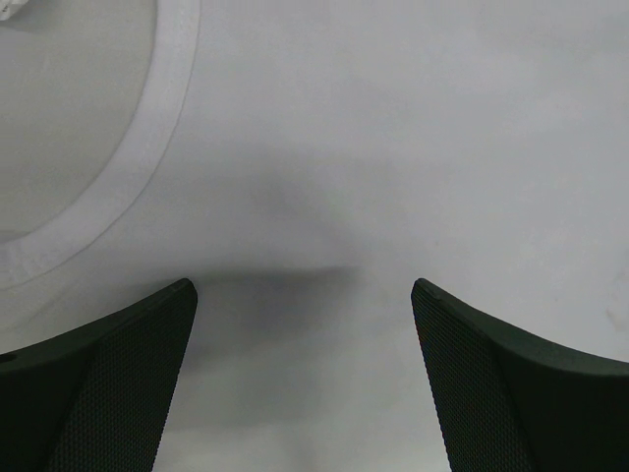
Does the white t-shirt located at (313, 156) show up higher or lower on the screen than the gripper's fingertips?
Higher.
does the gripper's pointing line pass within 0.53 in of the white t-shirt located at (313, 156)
No.
